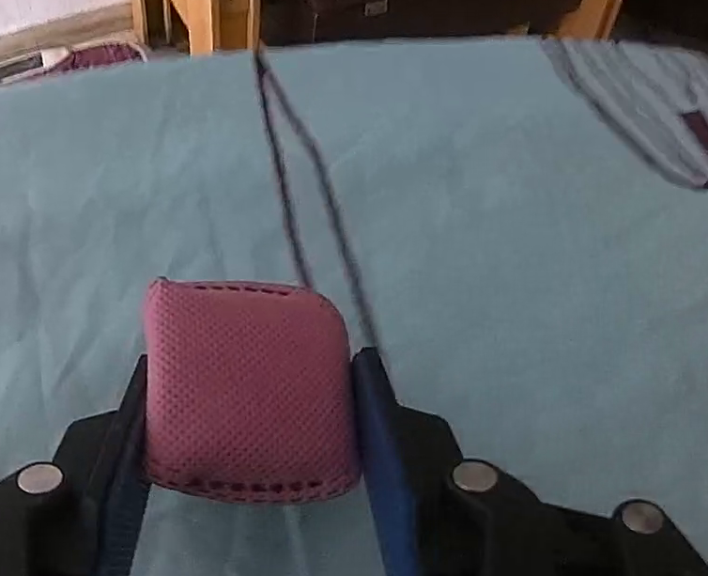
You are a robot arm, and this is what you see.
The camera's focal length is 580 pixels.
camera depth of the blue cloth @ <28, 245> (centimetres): 14.6
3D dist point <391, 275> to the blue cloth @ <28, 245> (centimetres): 10.5
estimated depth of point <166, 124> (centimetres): 17.8
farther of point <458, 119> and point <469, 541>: point <458, 119>
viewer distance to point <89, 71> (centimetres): 18.7
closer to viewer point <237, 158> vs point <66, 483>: point <66, 483>
